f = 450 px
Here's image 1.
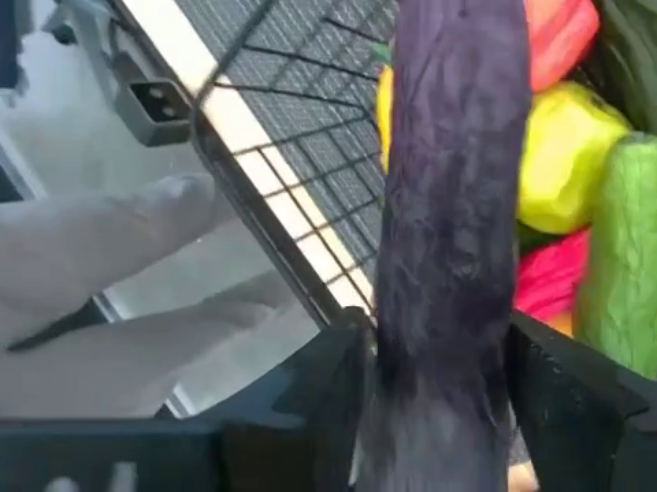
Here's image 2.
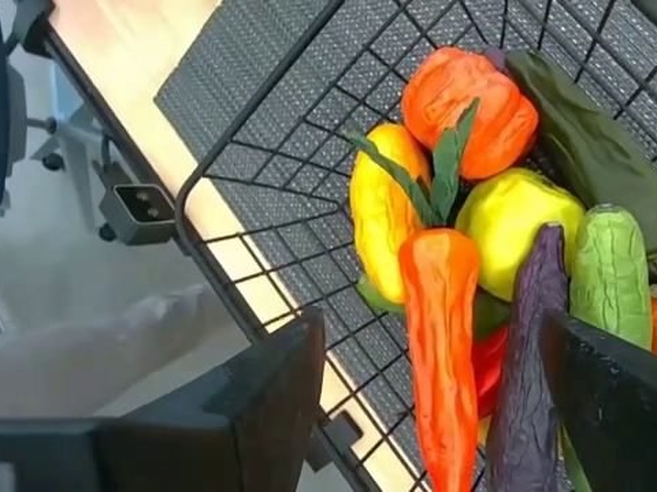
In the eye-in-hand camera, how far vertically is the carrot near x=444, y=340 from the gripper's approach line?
Down 6.3 cm.
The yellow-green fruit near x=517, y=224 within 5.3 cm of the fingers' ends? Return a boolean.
False
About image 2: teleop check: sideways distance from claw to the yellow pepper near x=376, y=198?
Left 2.1 cm.
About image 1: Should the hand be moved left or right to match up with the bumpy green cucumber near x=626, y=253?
Right.
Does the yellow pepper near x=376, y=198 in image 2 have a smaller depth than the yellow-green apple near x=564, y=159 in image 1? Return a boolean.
False
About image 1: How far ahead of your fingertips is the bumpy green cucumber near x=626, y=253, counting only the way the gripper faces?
~7.0 cm.
